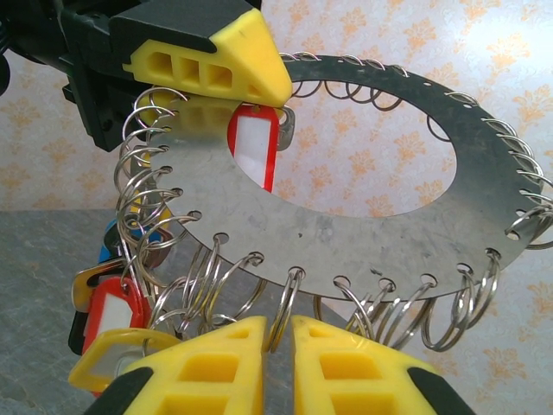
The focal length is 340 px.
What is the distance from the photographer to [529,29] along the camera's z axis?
19.83 inches

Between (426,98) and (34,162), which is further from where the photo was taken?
(34,162)

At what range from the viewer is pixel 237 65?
0.13m

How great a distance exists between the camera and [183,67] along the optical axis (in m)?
0.13

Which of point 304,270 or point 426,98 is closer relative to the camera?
point 304,270

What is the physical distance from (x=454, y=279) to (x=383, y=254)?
19mm

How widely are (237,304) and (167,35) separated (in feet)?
1.67

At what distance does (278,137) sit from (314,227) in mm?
64

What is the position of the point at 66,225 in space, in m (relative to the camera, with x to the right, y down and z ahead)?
(-0.387, 0.037, 0.606)

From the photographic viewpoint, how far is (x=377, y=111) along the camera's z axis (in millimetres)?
644

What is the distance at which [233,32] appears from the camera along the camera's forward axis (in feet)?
0.42

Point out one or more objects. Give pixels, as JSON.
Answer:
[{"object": "thin steel split ring", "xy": [283, 301]}, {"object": "flat grey toothed metal keyring", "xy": [346, 220]}]

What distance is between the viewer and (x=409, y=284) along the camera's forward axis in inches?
3.39

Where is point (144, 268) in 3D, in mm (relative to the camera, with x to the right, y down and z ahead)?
(-41, 19, 102)

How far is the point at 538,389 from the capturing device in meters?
0.49

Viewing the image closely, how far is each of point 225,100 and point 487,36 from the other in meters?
0.58

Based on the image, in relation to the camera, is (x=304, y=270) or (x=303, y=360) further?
(x=304, y=270)

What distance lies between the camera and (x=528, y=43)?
0.50 metres
